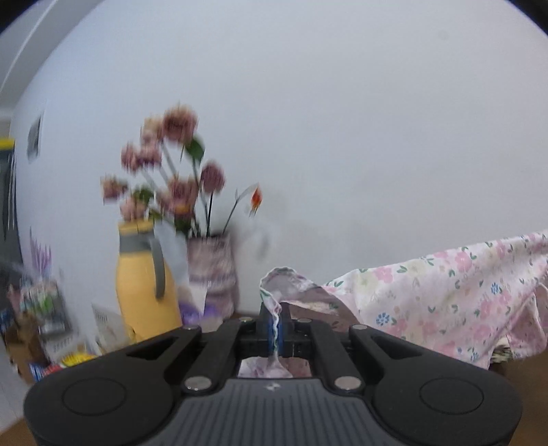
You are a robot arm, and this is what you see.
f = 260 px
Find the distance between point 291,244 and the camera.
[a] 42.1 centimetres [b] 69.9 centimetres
b
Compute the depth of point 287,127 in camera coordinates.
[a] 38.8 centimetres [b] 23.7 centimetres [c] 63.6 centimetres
c
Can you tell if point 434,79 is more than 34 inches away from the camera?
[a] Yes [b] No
b
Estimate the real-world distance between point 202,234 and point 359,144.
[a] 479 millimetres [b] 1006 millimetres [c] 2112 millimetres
a
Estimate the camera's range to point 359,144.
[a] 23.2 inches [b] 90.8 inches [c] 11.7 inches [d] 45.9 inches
a
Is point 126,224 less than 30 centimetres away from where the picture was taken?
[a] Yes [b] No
b
